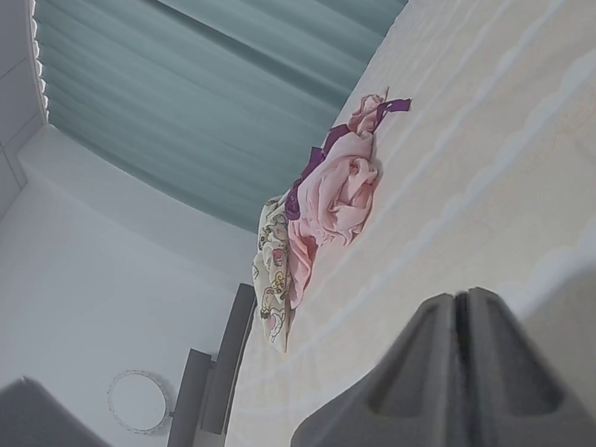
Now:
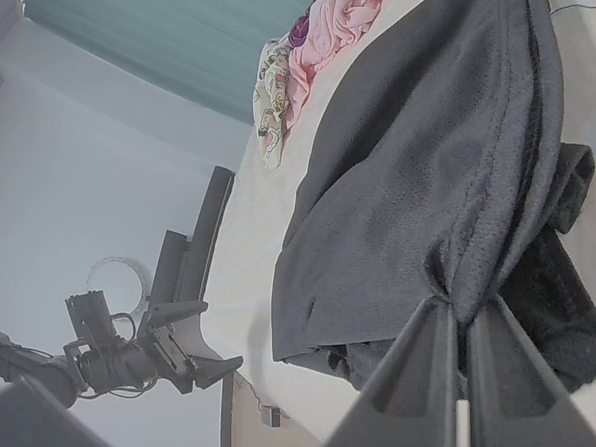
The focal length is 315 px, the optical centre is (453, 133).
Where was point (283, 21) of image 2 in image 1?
[299, 141]
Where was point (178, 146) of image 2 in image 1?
[201, 264]
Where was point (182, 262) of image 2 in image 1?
[207, 380]
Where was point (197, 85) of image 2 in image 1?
[219, 202]
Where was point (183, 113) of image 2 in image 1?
[206, 230]
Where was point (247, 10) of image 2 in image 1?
[263, 131]
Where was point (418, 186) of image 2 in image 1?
out of view
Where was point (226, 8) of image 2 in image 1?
[242, 130]
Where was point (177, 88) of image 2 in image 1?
[199, 204]
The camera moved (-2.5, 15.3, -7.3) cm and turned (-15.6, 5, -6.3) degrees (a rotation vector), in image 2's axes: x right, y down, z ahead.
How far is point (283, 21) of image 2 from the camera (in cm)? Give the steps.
Match in image 1: (299, 141)
Lens distortion: too large to triangulate
Estimated depth ≈ 177.8 cm
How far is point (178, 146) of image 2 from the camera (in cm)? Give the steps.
Match in image 1: (201, 264)
Lens distortion: too large to triangulate
Estimated depth ≈ 205.6 cm
